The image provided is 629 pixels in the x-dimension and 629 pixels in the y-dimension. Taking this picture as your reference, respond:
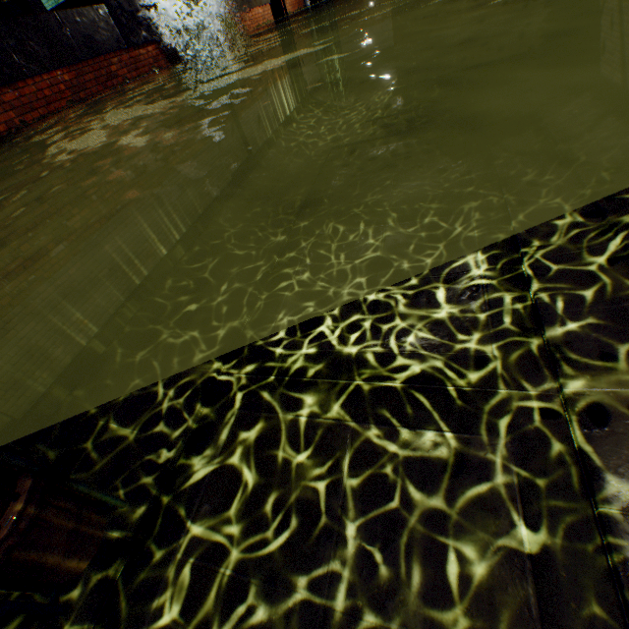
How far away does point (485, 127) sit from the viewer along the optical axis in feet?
30.6

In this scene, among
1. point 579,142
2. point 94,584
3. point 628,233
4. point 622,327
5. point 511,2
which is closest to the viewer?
point 94,584

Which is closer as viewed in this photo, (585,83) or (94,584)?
(94,584)

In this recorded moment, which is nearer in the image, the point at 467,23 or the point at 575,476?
the point at 575,476

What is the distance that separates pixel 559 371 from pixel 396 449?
2.23 m

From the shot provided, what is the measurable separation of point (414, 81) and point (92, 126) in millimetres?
11115

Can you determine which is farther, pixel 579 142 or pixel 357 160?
pixel 357 160

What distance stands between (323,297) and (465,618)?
4.96m

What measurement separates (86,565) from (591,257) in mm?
8120

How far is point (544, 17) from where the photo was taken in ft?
32.3

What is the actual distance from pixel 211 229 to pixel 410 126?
7.96 meters

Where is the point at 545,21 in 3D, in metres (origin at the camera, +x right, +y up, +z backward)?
(7.29, 9.24, -9.91)

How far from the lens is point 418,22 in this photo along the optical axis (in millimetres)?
10602

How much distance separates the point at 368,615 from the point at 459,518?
51.8 inches

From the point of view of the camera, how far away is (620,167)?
5.61 m

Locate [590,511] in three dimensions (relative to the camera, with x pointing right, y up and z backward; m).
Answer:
(2.63, -1.88, -3.00)

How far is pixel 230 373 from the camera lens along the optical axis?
555 centimetres

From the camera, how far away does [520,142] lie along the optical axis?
7984mm

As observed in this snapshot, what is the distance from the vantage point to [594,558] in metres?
2.79

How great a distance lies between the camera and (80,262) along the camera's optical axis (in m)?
5.71

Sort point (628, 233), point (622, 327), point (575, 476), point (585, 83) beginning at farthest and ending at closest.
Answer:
point (585, 83), point (628, 233), point (622, 327), point (575, 476)

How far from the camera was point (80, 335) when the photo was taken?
569cm

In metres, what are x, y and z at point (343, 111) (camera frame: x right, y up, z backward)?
(1.38, 9.64, -14.95)
